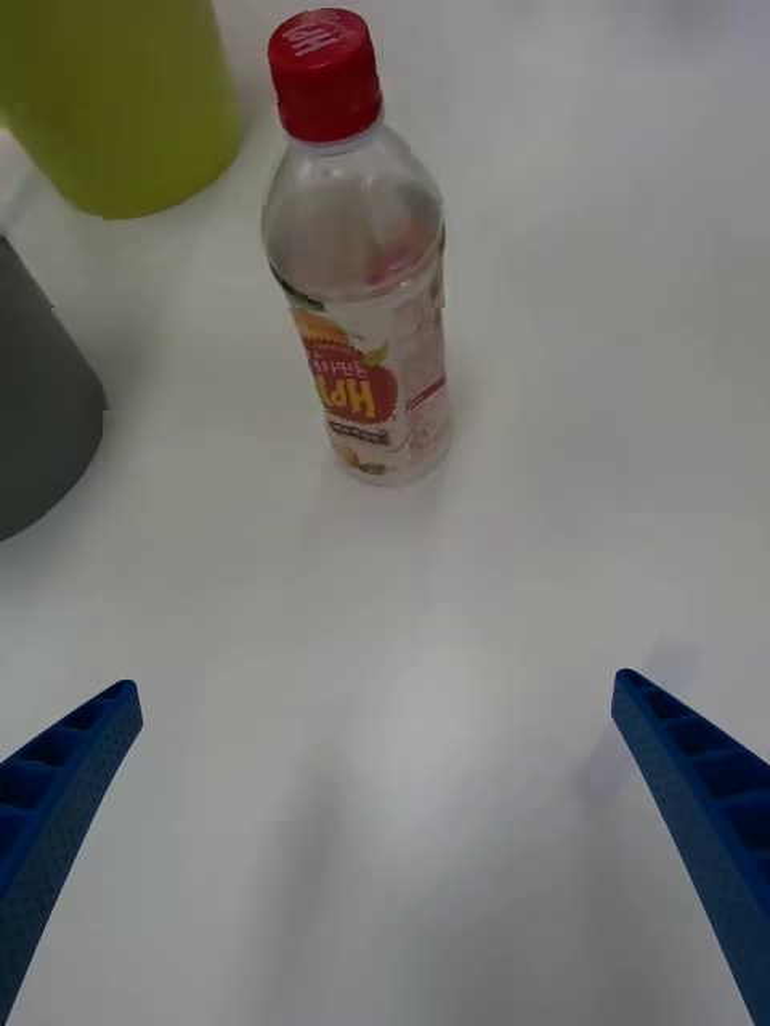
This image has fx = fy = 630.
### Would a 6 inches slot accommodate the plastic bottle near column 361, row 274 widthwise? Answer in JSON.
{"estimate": true}

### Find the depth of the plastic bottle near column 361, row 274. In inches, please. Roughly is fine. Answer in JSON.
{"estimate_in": 9}

